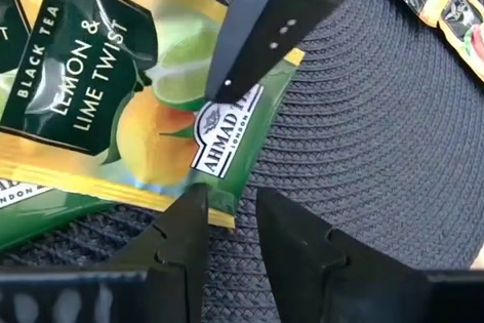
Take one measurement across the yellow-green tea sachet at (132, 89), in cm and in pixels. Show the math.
Physical span ~ 7.5 cm
Opposite edges: (24, 50), (264, 138)
Apparent span = sqrt((264 - 24)**2 + (138 - 50)**2) = 256 px
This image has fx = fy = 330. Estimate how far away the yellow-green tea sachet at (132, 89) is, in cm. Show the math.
Distance from the camera = focal length * physical span / apparent span = 330 * 7.5 / 256 = 9.7 cm
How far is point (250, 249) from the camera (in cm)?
11.5
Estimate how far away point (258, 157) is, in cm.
12.5
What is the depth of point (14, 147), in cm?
8.5
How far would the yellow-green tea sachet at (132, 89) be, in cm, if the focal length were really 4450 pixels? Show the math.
Distance from the camera = focal length * physical span / apparent span = 4450 * 7.5 / 256 = 130.4 cm
